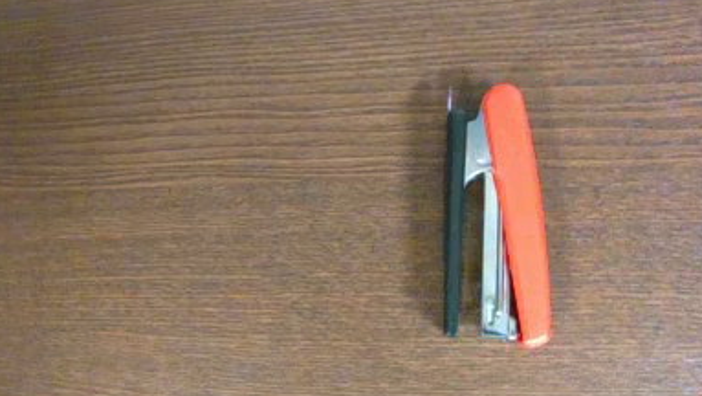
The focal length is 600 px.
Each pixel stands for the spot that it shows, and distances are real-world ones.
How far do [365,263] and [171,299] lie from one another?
9.2 cm

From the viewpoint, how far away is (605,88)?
269 mm

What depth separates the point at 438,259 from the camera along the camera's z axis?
0.262m

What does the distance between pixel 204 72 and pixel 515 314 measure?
179 mm

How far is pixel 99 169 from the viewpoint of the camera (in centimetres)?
28.4

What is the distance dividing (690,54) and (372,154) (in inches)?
5.29

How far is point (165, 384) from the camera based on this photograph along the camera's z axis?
10.34 inches

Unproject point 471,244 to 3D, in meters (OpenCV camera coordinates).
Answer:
(0.050, 0.020, 0.257)

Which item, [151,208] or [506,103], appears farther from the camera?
[151,208]

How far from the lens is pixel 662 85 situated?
0.267m

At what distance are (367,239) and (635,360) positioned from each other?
0.117m

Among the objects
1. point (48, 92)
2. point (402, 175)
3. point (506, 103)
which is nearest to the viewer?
point (506, 103)

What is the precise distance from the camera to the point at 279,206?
27.3 cm

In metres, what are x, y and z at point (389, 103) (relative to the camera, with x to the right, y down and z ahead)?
(0.016, -0.042, 0.276)

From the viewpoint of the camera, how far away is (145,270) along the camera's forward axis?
0.273 meters

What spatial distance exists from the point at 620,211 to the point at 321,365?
0.458ft

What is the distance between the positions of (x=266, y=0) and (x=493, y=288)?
0.557ft

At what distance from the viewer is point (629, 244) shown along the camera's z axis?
257 mm

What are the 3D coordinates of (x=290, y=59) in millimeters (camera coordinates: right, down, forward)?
(-29, -65, 285)

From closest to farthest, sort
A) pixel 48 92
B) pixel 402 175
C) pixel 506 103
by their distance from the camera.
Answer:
pixel 506 103 → pixel 402 175 → pixel 48 92

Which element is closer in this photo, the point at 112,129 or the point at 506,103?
the point at 506,103

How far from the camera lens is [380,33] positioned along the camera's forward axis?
0.927 feet

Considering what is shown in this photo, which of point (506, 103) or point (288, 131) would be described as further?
point (288, 131)
